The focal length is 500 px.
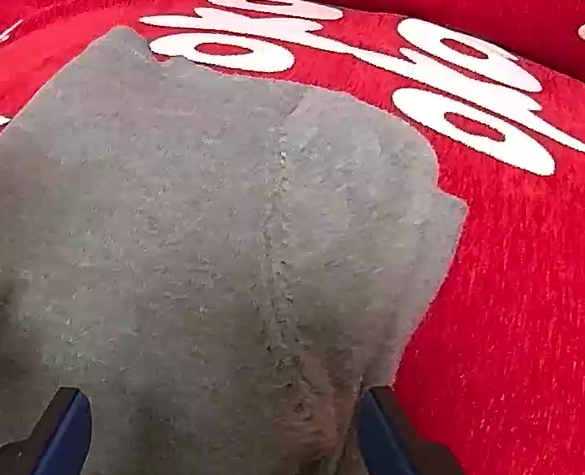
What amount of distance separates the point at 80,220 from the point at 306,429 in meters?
0.117

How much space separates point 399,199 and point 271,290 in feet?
0.233

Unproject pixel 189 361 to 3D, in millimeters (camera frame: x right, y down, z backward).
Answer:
(-32, 39, -150)

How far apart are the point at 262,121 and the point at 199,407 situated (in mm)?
141

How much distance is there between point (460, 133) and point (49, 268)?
0.266 meters

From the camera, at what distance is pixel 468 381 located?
0.660ft

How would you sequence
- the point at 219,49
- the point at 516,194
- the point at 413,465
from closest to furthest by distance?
the point at 413,465 → the point at 516,194 → the point at 219,49

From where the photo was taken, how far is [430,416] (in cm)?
19.2

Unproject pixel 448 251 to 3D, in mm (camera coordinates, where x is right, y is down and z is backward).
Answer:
(65, 5, -201)

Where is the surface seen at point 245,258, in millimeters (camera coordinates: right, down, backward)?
(-17, 7, -176)

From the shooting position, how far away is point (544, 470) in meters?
0.177

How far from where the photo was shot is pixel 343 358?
15.1 cm

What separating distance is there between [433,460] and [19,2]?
661 mm

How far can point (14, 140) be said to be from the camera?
21.3cm

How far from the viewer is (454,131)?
31.8cm

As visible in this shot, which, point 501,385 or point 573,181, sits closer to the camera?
point 501,385

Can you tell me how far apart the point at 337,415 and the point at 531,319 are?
132 millimetres

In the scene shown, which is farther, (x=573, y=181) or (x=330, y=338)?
(x=573, y=181)

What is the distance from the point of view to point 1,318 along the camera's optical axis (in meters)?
0.153

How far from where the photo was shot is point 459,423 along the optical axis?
0.190 meters

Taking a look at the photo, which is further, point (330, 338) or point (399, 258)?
point (399, 258)

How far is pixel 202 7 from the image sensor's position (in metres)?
0.449

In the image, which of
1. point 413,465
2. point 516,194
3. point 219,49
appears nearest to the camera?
point 413,465
